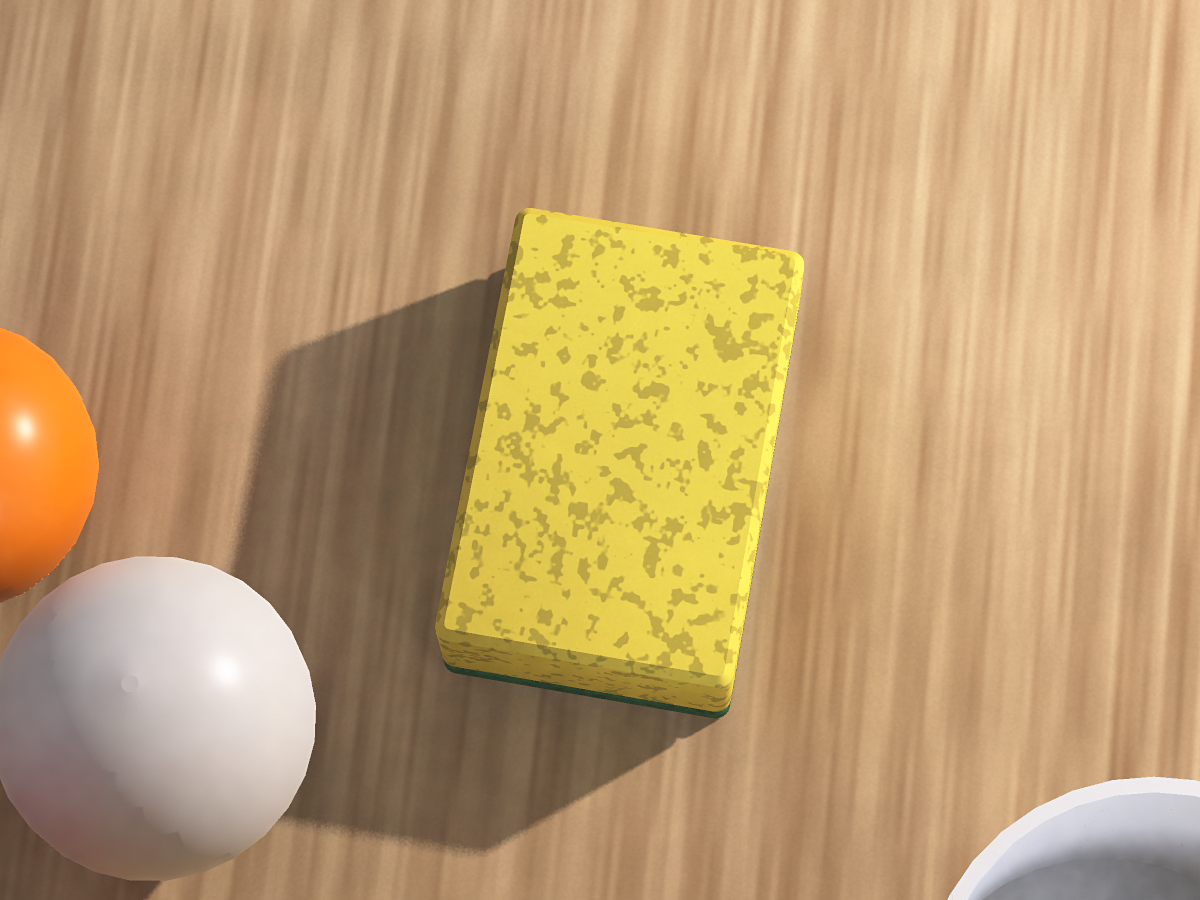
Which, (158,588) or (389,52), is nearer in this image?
(158,588)

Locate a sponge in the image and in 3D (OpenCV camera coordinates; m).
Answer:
(620, 463), at (0.004, 0.003, 0.731)

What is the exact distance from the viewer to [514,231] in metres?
0.747

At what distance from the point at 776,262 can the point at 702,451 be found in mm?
45

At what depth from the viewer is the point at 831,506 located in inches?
30.07

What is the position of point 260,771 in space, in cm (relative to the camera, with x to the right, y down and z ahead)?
(-6.8, 6.4, 69.8)

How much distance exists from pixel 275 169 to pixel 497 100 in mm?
53

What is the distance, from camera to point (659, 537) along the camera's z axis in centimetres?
72.6

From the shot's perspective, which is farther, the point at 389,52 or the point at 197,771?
the point at 389,52

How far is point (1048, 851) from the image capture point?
2.346 ft

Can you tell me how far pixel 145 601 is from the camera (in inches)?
27.43

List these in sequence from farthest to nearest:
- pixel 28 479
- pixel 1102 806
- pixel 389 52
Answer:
1. pixel 389 52
2. pixel 28 479
3. pixel 1102 806

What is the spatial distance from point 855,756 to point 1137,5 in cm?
18.6

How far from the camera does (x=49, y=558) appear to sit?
730 mm

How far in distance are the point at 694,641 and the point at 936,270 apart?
0.371 ft

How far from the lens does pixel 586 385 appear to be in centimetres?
73.6

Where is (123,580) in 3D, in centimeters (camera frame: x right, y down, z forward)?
(-9.6, 2.6, 70.3)

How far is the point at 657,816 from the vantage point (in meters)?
0.746
